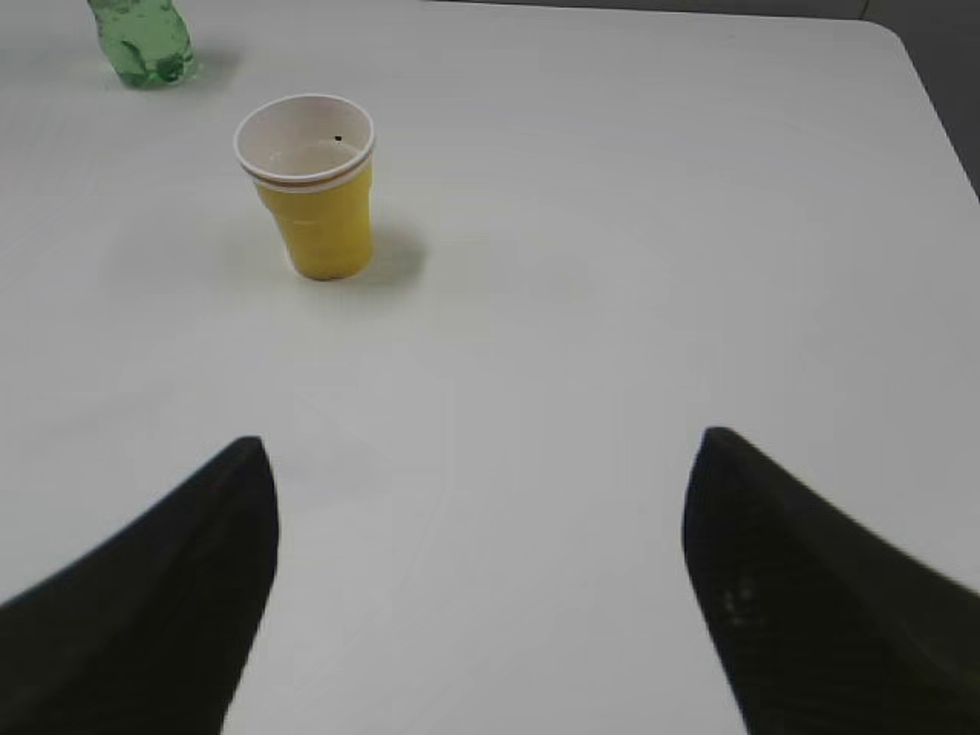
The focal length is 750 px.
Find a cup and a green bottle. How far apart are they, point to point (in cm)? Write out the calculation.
Cup: at (303, 146), depth ≈ 41.0 cm
Green bottle: at (144, 39), depth ≈ 50.8 cm
Offset in the image plane ≈ 16.2 cm
Depth offset = 50.8 - 41.0 = 9.8 cm
Total distance = sqrt(offset in the image plane^2 + depth offset^2) = sqrt(16.2^2 + 9.8^2) = 18.9 cm
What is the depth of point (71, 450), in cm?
35.5
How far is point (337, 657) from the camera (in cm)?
29.6
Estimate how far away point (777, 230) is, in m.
0.452
